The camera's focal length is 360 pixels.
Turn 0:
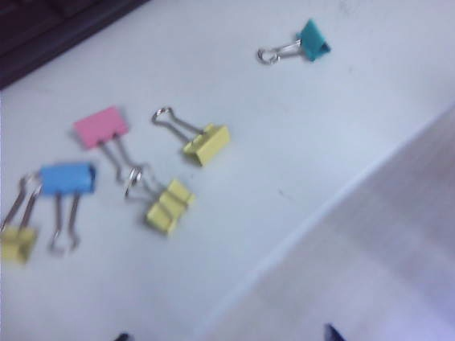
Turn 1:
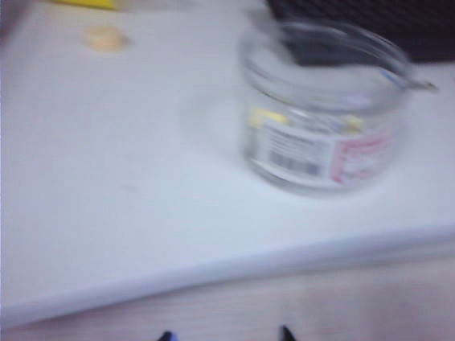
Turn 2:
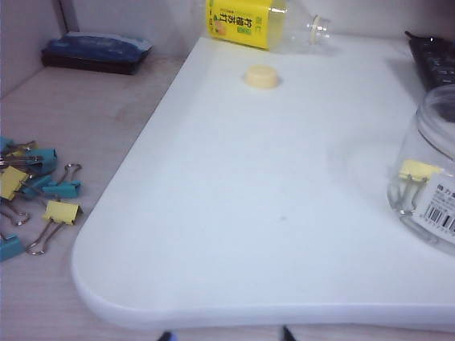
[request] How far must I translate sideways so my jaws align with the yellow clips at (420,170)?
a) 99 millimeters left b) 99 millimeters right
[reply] b
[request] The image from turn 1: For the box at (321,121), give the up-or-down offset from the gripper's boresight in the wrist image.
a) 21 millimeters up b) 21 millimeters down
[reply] a
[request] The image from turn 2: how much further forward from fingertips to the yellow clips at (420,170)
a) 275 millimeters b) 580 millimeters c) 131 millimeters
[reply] c
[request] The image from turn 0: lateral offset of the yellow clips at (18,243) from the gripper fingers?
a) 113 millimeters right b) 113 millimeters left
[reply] b
